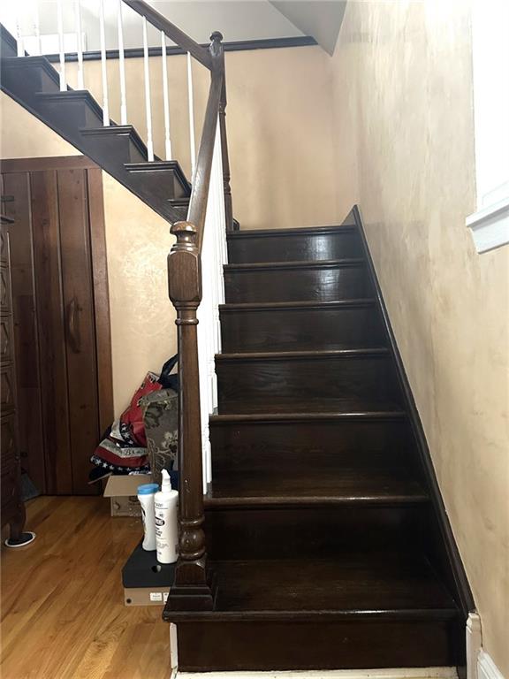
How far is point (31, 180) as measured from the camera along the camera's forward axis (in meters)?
3.30

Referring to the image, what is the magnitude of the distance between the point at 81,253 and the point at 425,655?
2.96 meters

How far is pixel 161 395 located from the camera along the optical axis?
279 cm

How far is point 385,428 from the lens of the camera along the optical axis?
174 cm

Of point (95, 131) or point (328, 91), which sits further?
point (328, 91)

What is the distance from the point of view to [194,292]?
127 centimetres

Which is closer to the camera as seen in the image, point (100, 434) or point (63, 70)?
point (63, 70)

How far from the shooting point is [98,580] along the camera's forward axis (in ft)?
6.87

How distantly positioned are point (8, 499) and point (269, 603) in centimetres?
168

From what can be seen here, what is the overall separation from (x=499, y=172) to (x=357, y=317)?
120cm

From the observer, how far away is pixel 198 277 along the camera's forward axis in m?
1.28

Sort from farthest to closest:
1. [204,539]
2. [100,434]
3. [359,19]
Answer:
[100,434]
[359,19]
[204,539]

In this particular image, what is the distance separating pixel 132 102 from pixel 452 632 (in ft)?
11.7

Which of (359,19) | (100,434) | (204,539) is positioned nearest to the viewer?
(204,539)

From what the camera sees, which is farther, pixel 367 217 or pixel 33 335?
pixel 33 335

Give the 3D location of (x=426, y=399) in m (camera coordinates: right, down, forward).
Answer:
(0.55, 0.19, 1.56)

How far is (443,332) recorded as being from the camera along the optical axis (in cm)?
137

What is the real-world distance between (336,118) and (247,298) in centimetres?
160

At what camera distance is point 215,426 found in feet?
5.64

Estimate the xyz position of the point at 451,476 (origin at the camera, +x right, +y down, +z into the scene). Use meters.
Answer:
(0.55, 0.38, 1.35)

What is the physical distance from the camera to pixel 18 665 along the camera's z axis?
5.14 feet

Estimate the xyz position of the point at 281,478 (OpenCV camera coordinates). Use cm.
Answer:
(9, 47, 165)

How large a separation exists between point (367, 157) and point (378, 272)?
1.89 feet
